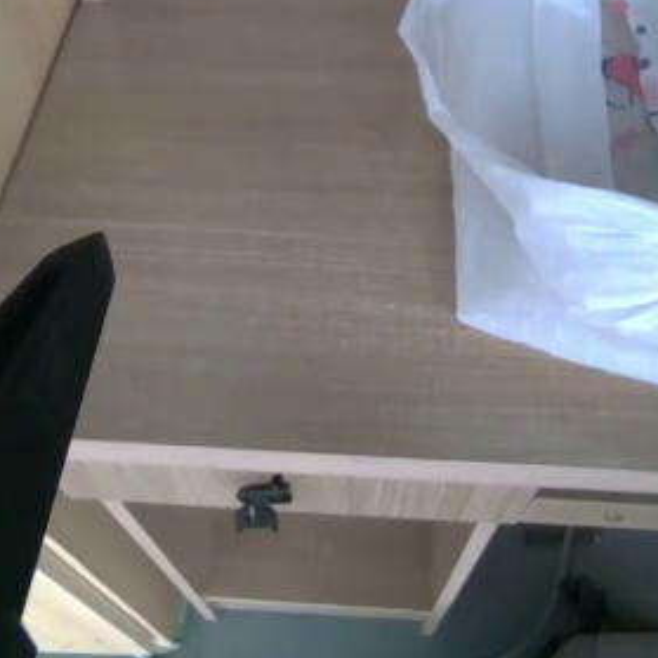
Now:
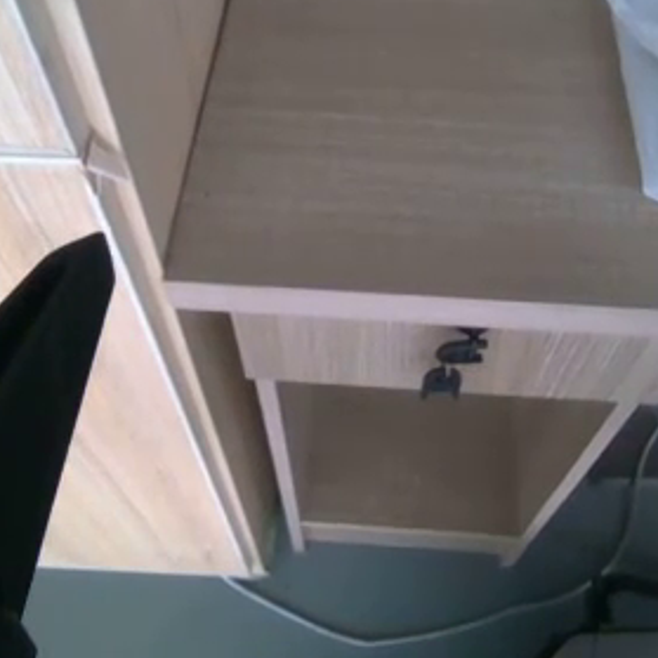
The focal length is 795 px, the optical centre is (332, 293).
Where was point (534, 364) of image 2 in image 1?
[364, 492]
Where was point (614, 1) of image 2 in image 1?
[430, 103]
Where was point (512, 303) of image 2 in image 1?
[304, 454]
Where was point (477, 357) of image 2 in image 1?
[285, 497]
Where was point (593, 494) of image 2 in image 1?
[520, 557]
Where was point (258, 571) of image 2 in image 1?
[164, 645]
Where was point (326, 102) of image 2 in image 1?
[132, 208]
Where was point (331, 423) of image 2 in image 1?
hidden
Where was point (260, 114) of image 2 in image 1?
[57, 223]
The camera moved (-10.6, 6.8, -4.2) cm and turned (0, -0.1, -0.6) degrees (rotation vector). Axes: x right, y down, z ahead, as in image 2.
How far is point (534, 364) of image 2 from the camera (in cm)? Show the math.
Same point in image 1: (364, 492)
Lens distortion: small
Without the rotation = (364, 492) rotated by (0, 0.1, 0.6) degrees = (363, 492)
Parallax in x = 363 − 534 = -171 px
Pixels from centre = 363 − 332 = 31 px
Depth = (focal length × move right − pixels from centre × move ahead) / parallax = (795 × (-10.6) − 31 × (-4.2)) / (-171) = (-8427 − (-130.2)) / (-171) = -8296.8 / (-171) = 48.5 cm
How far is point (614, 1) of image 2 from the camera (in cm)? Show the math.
Same point in image 1: (430, 103)
Lens distortion: small
Without the rotation = (430, 103) rotated by (0, 0.1, 0.6) degrees = (433, 104)
Parallax in x = 433 − 614 = -181 px
Pixels from centre = 433 − 332 = 101 px
Depth = (focal length × move right − pixels from centre × move ahead) / parallax = (795 × (-10.6) − 101 × (-4.2)) / (-181) = (-8427 − (-424.2)) / (-181) = -8002.8 / (-181) = 44.2 cm
